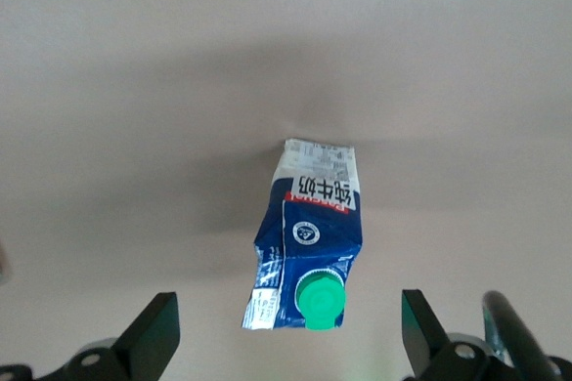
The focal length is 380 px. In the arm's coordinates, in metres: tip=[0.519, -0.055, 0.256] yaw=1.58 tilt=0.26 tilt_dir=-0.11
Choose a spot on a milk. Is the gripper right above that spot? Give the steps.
Milk: at (308, 235)
Spot straight below the gripper: (310, 126)
Gap right in the image ≈ 0.005 m
Gap up in the image ≈ -0.018 m
Image right, in the arm's axes = (cos(yaw), sin(yaw)) = (cos(1.58), sin(1.58)) = (-0.009, 1.000)
Image up, in the arm's axes = (-sin(yaw), cos(yaw)) = (-1.000, -0.009)
Move = gap right · image right + gap up · image up = 0.005 · (-0.009, 1.000) + (-0.018) · (-1.000, -0.009) = (0.018, 0.005) m
Goal = tip + move = (0.519, -0.055) + (0.018, 0.005) = (0.537, -0.050) m
Length of the move = √(0.018² + 0.005²) = 0.019 m
Lined up (within 0.02 m)? 0.019 < 0.02, so yes
